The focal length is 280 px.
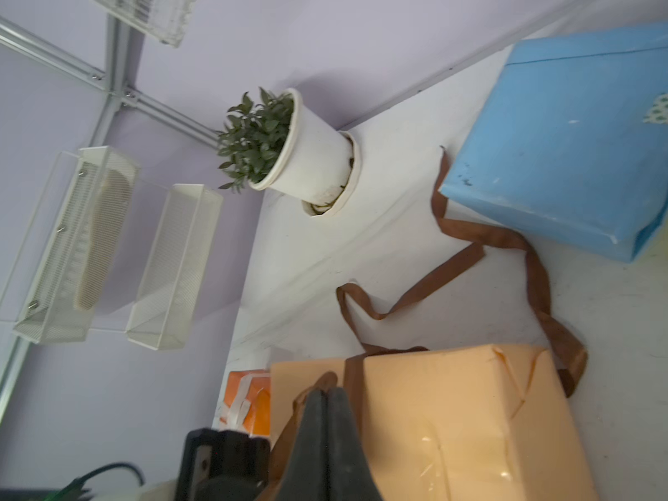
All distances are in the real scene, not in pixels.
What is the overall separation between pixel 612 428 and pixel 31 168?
899 mm

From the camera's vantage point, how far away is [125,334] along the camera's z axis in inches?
24.12

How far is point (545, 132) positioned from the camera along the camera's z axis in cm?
21.7

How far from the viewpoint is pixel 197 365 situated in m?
0.71

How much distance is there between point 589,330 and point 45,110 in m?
0.91

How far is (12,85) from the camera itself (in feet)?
1.68

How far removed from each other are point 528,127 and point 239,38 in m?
0.44

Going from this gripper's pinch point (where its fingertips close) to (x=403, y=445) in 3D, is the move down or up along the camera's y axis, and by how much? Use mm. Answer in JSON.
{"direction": "down", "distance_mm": 67}

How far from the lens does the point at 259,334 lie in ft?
2.06

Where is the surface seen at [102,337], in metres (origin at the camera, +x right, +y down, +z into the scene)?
(-0.498, 0.174, 0.587)

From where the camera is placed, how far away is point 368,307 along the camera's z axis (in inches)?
15.99

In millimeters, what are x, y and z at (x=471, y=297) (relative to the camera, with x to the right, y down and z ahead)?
(147, 47, 308)

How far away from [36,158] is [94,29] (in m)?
0.26

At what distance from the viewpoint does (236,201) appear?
78.4cm

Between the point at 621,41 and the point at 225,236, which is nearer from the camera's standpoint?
the point at 621,41

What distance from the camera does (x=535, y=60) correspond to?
23.6 centimetres

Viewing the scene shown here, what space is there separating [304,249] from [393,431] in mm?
412

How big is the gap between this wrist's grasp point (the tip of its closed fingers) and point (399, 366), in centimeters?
11.6

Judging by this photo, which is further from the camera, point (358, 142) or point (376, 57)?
point (358, 142)

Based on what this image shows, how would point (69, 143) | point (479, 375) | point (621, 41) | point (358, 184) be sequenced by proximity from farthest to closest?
point (69, 143) → point (358, 184) → point (621, 41) → point (479, 375)

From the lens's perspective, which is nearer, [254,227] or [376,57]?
[376,57]

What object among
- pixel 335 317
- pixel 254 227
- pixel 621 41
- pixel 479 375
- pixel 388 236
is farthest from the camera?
pixel 254 227

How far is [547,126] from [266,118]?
1.198 feet

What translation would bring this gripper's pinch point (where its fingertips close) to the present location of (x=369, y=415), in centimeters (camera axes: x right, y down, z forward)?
(2.8, 6.2, 11.0)

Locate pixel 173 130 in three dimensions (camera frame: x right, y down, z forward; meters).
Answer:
(-0.407, -0.285, 0.691)

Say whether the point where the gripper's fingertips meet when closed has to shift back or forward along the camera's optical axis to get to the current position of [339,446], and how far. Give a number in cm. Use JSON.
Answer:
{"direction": "back", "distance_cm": 2.7}

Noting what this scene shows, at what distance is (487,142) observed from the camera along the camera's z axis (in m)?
0.25
